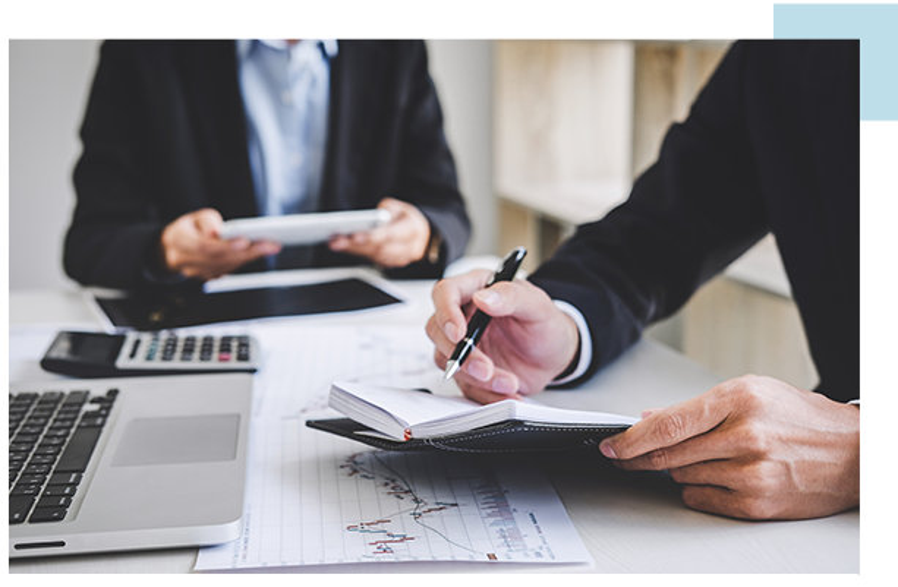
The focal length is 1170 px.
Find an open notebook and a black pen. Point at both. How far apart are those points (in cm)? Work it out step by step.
Open notebook: at (460, 420), depth ≈ 69.6 cm
Black pen: at (482, 316), depth ≈ 84.7 cm
Gap in the image plane ≈ 6.2 cm
Depth gap = 84.7 − 69.6 = 15.1 cm
Distance = √(gap in the image plane² + depth gap²) = √(6.2² + 15.1²) = 16.3 cm
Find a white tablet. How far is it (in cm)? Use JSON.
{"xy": [305, 226], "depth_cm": 111.8}
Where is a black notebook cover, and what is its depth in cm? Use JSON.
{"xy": [482, 438], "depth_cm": 69.9}
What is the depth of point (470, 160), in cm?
134.7
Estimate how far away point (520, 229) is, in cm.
143.4
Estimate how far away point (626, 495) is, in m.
0.746
